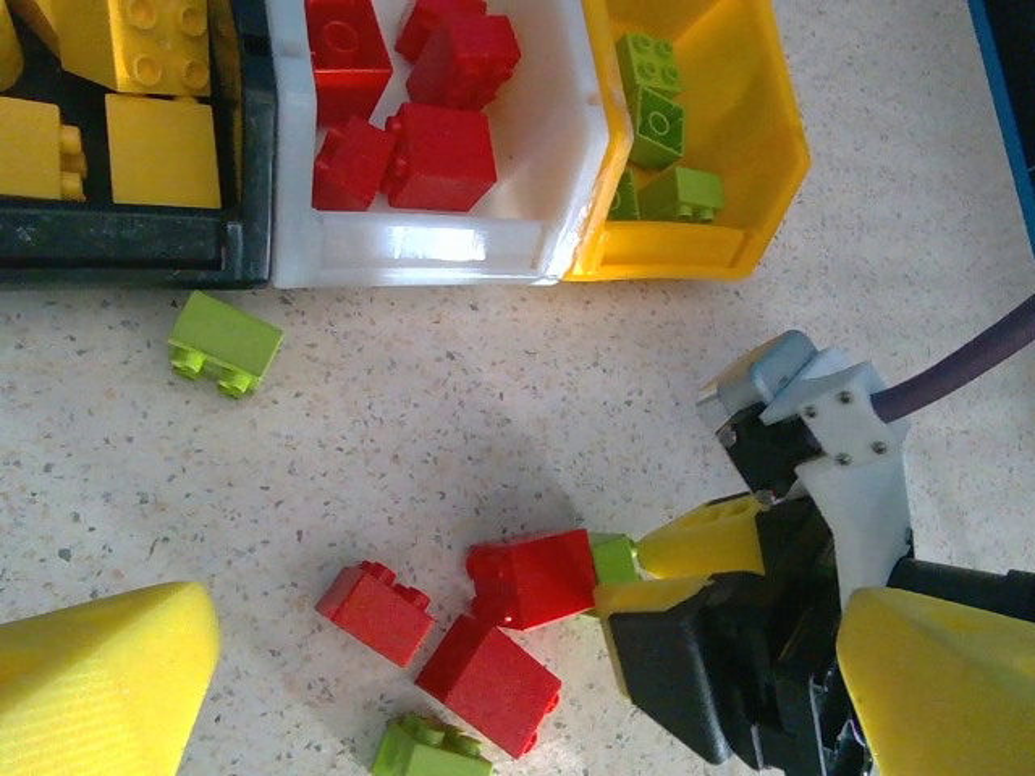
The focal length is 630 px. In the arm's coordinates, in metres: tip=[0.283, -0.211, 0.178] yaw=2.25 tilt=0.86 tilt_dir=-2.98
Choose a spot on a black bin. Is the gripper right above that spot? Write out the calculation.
Black bin: at (130, 243)
Spot straight below the gripper: (308, 572)
Offset right in the picture ≈ -0.070 m
Offset up in the picture ≈ 0.100 m
Picture right, in the arm's axes = (cos(yaw), sin(yaw)) = (cos(2.25), sin(2.25)) = (-0.628, 0.778)
Picture up, in the arm's axes = (-sin(yaw), cos(yaw)) = (-0.778, -0.628)
Move = offset right × picture right + offset up × picture up = -0.070 × (-0.628, 0.778) + 0.100 × (-0.778, -0.628) = (-0.034, -0.117) m
Goal = tip + move = (0.283, -0.211) + (-0.034, -0.117) = (0.249, -0.328) m
Distance to move = √((-0.034)² + (-0.117)²) = 0.122 m
Lined up (within 0.02 m)? 0.122 ≥ 0.02, so no
